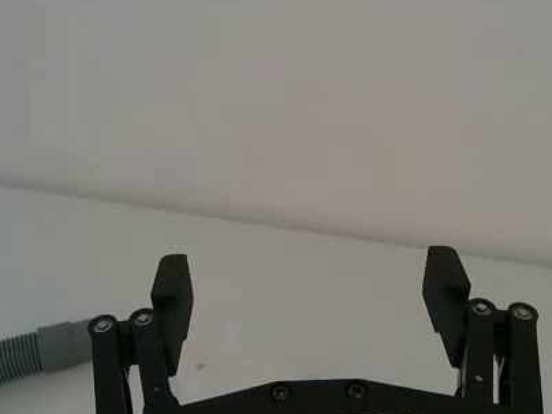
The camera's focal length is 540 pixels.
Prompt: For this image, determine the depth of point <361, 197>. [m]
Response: Somewhere near 0.463 m.

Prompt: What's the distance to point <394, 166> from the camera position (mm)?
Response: 444 mm.

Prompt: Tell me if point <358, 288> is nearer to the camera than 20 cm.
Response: No

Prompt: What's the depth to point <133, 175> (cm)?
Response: Looks like 50.2 cm.

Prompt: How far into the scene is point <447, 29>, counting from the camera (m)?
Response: Depth: 0.379 m.

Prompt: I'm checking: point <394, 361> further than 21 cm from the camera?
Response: Yes

